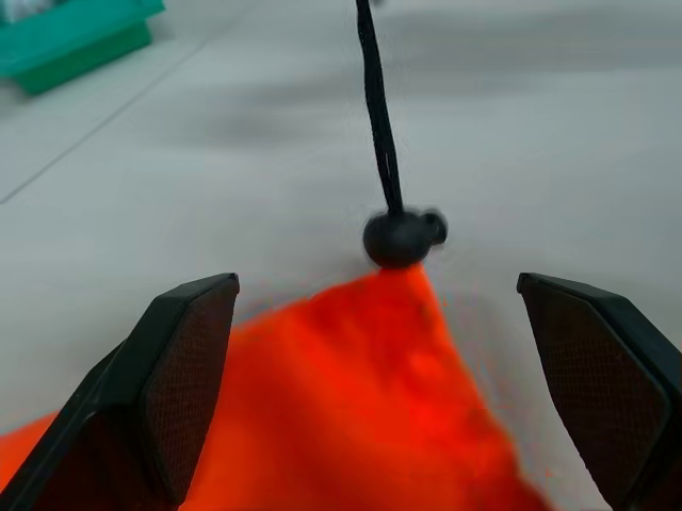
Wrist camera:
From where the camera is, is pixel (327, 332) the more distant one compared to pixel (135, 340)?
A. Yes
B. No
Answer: A
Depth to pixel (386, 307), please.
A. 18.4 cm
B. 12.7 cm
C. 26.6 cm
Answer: B
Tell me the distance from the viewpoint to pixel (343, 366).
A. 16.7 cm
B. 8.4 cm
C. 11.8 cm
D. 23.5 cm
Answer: C
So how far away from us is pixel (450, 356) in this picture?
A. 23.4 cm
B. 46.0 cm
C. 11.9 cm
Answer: C
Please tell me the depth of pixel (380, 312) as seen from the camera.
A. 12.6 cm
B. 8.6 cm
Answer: A
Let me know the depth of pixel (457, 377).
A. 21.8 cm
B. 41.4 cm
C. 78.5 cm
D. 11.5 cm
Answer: D
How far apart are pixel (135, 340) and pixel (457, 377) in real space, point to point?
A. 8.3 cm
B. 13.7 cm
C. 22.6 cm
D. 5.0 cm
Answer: A
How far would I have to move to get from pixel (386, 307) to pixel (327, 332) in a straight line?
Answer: 1.9 cm
